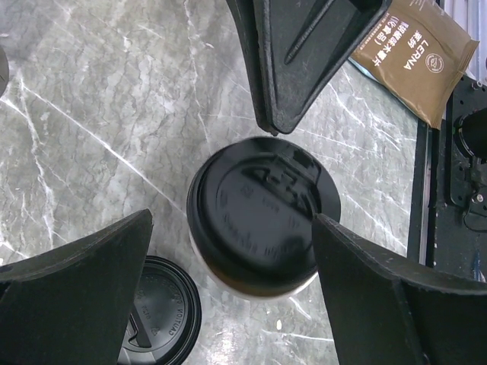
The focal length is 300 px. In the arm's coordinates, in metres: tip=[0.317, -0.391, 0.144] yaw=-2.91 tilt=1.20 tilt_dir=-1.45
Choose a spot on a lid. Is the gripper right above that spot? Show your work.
Lid: at (256, 197)
Going straight down, the gripper lands at: (230, 219)
Gap right in the picture ≈ 0.013 m
Gap up in the picture ≈ 0.012 m
Picture right, in the arm's axes = (cos(yaw), sin(yaw)) = (cos(-2.91), sin(-2.91)) = (-0.973, -0.230)
Picture up, in the arm's axes = (-sin(yaw), cos(yaw)) = (0.230, -0.973)
Move = gap right · picture right + gap up · picture up = 0.013 · (-0.973, -0.230) + 0.012 · (0.230, -0.973) = (-0.010, -0.015) m
New position = tip + move = (0.317, -0.391) + (-0.010, -0.015) = (0.307, -0.406) m
Distance to move = √((-0.010)² + (-0.015)²) = 0.018 m
Lined up (within 0.02 m)? 0.018 < 0.02, so yes
